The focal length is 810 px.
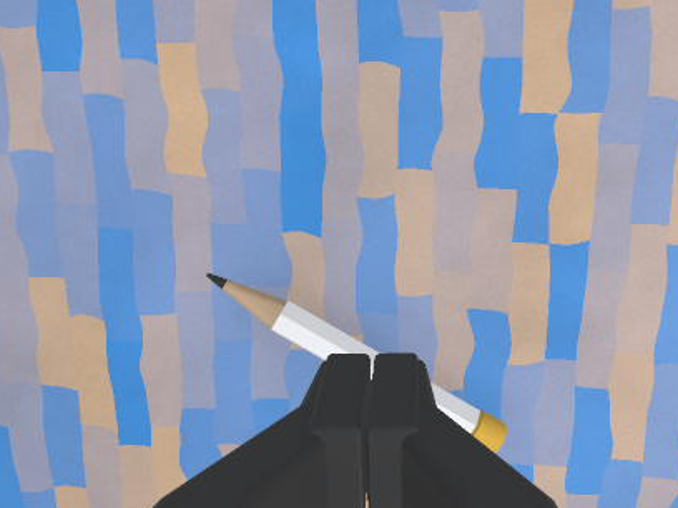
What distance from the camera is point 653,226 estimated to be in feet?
0.68

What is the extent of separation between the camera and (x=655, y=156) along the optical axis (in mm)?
200

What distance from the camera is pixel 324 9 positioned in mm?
200

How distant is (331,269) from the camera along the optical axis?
220 millimetres

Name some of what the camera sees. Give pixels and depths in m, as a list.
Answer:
- pencil (338, 341): 0.217 m

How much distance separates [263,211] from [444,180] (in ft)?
0.16

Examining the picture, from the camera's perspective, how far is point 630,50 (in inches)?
7.61

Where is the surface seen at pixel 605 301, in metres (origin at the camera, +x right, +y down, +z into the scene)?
(0.072, 0.013, 0.213)

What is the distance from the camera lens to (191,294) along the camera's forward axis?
0.746ft

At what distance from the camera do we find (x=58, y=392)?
0.792 feet

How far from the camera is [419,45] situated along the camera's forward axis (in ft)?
0.65

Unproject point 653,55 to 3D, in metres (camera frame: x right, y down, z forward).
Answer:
(0.078, -0.049, 0.193)
